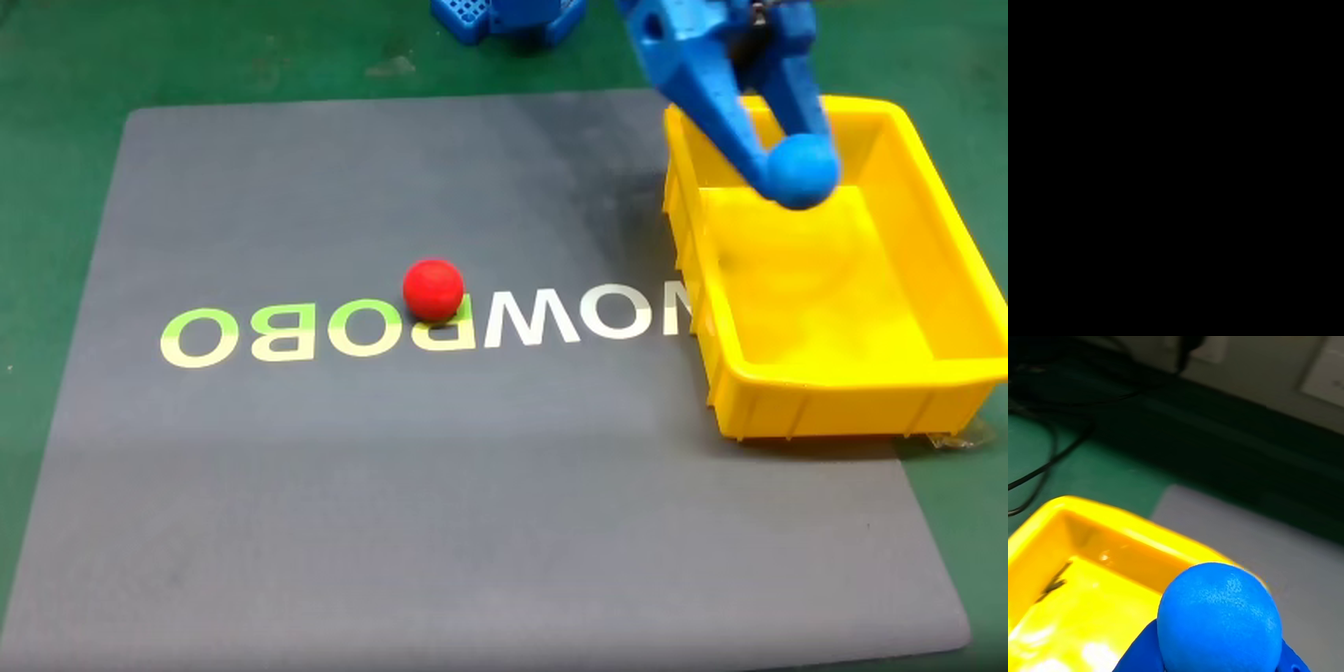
**Question:** Need depth of pixel (1054, 533) from the camera. [m]
**Answer:** 0.167 meters

**Question:** Could you estimate how far pixel (1222, 408) is from the camera? [m]
**Answer:** 0.445 meters

**Question:** How much is the distance from pixel (1222, 408) to pixel (1099, 494)? [m]
**Answer:** 0.295 meters

**Question:** By how much does the camera's distance to pixel (1016, 428) exceed its distance to pixel (1099, 494)? [m]
**Answer:** 0.070 meters

**Question:** What distance is pixel (1333, 601) from the camera at? [m]
**Answer:** 0.204 meters

